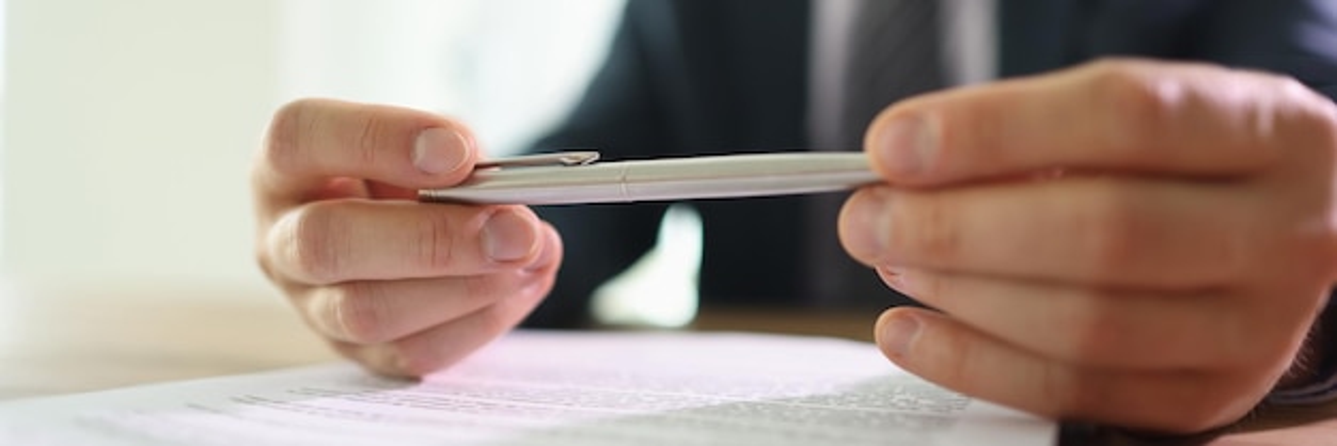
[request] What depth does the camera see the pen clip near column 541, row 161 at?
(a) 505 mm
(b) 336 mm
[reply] (a)
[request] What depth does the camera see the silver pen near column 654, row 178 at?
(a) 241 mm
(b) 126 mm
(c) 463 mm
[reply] (c)
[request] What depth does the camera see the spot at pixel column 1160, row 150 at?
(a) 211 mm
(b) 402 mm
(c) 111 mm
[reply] (b)
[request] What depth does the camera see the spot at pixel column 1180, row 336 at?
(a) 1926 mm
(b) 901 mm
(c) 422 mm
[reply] (c)
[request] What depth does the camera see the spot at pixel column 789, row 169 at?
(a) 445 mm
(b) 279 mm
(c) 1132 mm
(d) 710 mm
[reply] (a)
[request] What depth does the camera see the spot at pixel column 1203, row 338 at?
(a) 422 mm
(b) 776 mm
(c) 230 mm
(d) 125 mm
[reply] (a)
